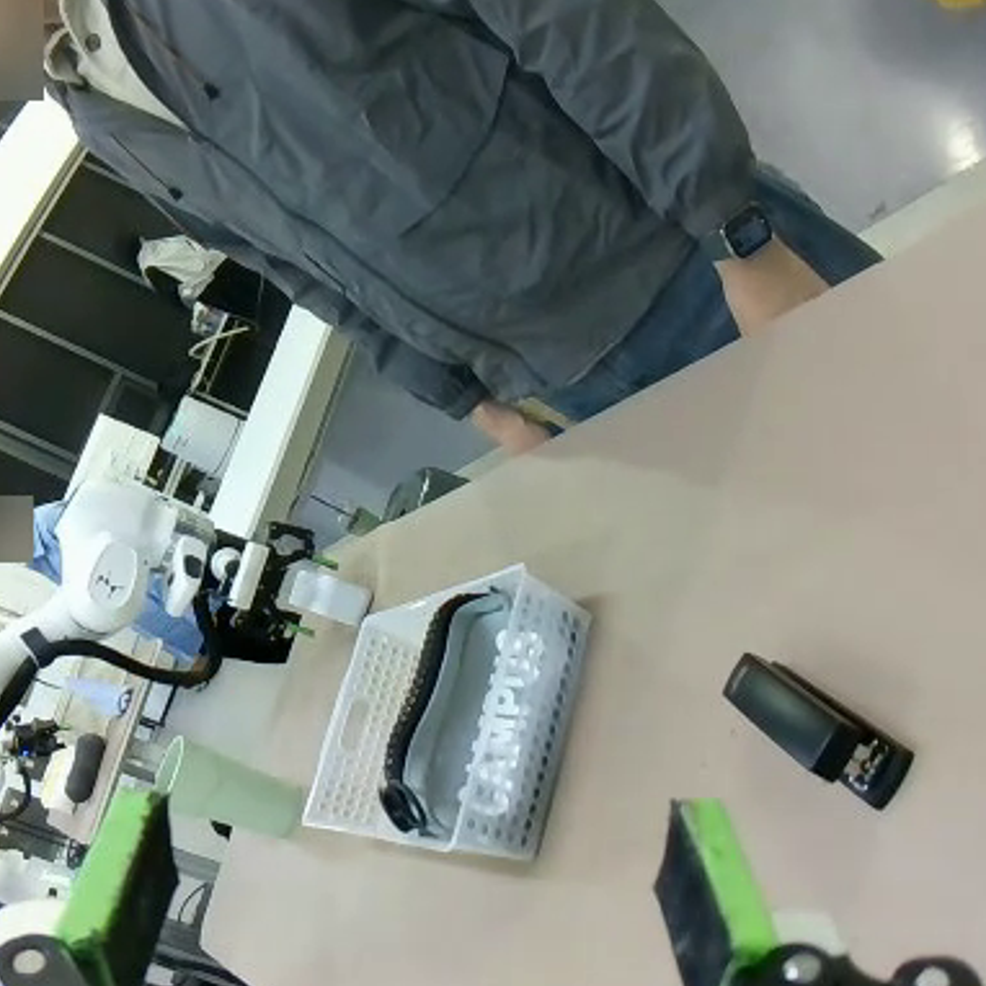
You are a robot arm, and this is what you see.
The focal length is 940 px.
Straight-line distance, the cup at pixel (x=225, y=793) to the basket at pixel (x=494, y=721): 44.0 centimeters.
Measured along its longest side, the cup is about 17.1 centimeters.
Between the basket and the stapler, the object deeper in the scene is the basket.
